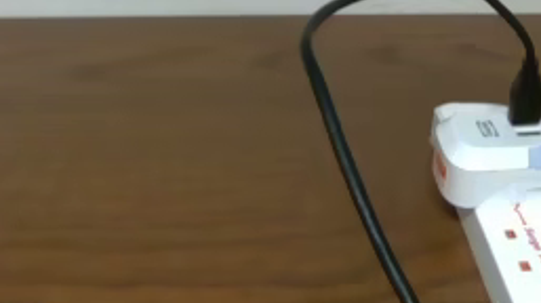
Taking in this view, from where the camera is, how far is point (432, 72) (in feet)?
1.696

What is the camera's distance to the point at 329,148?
0.437 m

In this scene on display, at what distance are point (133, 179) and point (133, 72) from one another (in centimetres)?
14.1

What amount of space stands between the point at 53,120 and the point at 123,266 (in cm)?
16.0

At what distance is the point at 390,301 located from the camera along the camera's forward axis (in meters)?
0.325

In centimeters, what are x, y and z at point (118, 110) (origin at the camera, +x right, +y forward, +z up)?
(-10.2, 49.0, 2.9)

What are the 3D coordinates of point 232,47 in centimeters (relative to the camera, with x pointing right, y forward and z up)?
(-2.9, 56.6, 8.6)

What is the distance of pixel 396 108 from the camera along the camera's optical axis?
0.473m

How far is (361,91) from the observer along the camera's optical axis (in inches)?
19.53

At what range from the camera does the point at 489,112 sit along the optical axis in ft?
1.155

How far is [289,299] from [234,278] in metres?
0.031

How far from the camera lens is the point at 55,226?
1.274ft

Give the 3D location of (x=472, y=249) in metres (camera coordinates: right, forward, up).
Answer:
(0.105, 0.346, -0.051)

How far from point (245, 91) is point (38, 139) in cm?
14.0

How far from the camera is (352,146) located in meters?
0.438

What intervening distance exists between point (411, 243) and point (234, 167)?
123mm

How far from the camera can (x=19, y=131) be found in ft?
1.549

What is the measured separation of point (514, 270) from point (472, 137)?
72 millimetres
